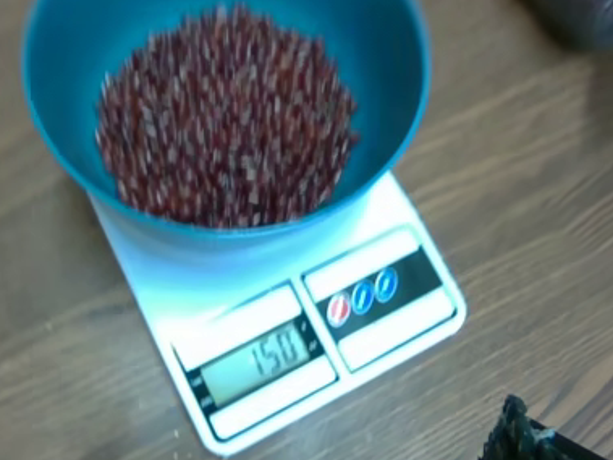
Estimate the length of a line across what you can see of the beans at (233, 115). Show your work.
True size ~ 13.0 cm
Opposite edges: (97, 115), (355, 115)
Size in the image = 355 - 97 = 258 px
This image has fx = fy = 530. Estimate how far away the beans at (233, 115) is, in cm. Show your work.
Distance from the camera = focal length * true size / size in the image = 530 * 13.0 / 258 = 26.7 cm
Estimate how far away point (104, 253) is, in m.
0.293
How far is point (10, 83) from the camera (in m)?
0.324
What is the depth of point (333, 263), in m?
0.275
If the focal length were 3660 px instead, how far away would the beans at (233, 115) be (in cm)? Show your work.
Distance from the camera = focal length * true size / size in the image = 3660 * 13.0 / 258 = 184.4 cm
